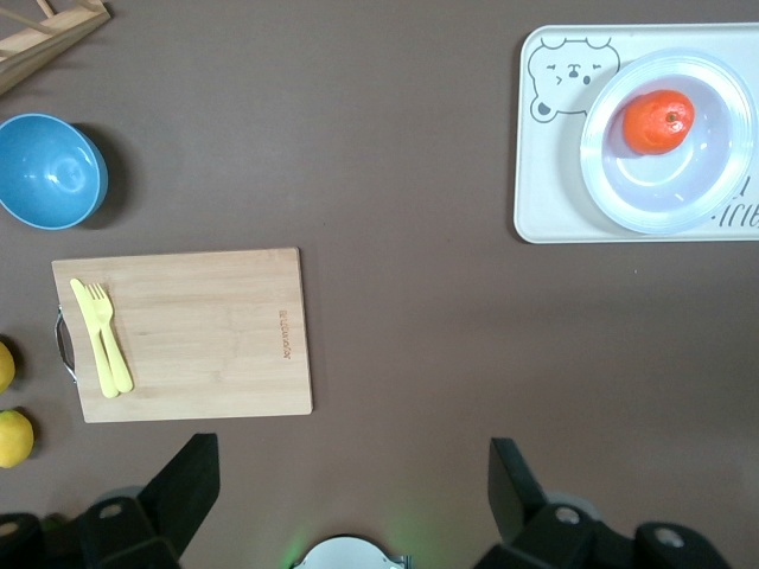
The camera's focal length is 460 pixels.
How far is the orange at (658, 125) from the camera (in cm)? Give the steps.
Physical size ≈ 7.4 cm
Opposite edges: (658, 90), (658, 154)
Size in the image = 154 − 90 = 64 px
Distance = focal length × physical size ÷ size in the image = 460 × 7.4 ÷ 64 = 53.2 cm
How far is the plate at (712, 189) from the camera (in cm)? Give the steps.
Physical size ≈ 22.7 cm
Opposite edges: (608, 82), (728, 201)
Size in the image = √((728 − 608)² + (201 − 82)²) = 169 px
Distance = focal length × physical size ÷ size in the image = 460 × 22.7 ÷ 169 = 61.8 cm
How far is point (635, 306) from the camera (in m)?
0.638
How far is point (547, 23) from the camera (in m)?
0.562
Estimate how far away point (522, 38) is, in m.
0.566
